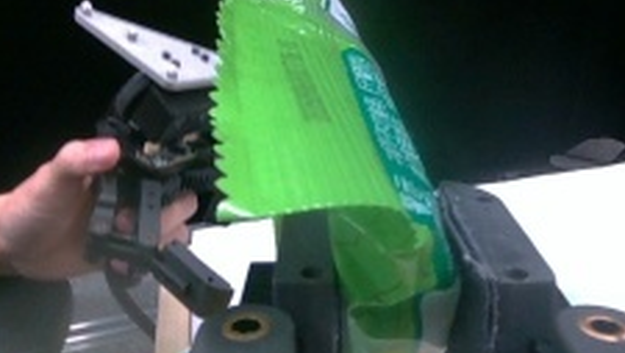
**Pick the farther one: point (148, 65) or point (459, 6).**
point (459, 6)

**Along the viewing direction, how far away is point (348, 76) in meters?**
0.09

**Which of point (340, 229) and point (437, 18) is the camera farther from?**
point (437, 18)

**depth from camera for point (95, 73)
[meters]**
1.23

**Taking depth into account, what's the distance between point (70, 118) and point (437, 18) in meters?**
0.80

